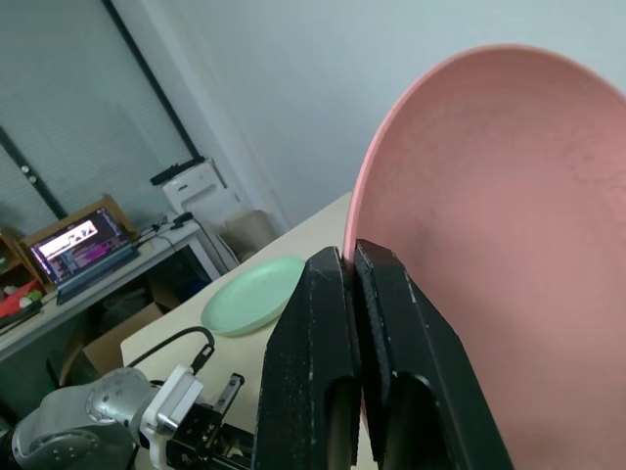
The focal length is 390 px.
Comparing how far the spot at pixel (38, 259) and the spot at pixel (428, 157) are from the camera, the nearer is the spot at pixel (428, 157).
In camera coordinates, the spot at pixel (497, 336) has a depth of 131 millimeters.
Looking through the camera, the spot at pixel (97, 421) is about 324 millimeters away.
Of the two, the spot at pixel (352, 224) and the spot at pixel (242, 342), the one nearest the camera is the spot at pixel (352, 224).
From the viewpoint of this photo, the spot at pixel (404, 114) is 113 millimeters away.
